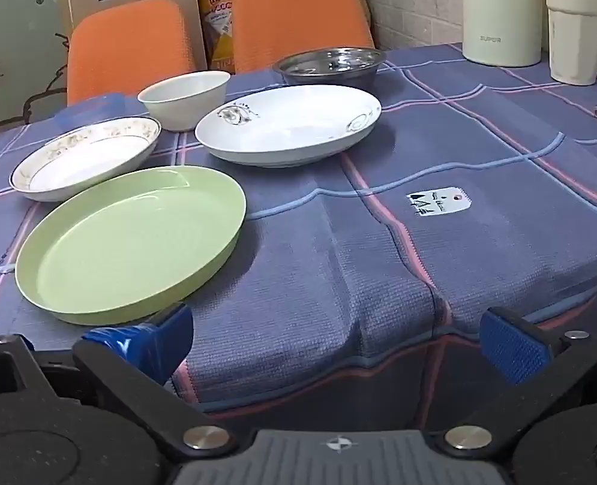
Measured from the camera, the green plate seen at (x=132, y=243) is 31.3cm away.
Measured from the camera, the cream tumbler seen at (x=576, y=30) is 43.5cm away.
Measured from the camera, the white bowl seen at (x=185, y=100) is 45.3cm away.
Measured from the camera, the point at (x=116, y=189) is 36.4cm away.
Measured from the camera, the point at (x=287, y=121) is 46.2cm away.
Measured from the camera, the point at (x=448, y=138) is 38.6cm away.
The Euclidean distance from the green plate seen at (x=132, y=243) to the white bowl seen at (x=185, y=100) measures 20.6cm.
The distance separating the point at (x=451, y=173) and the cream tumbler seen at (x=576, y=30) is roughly 32.6cm.
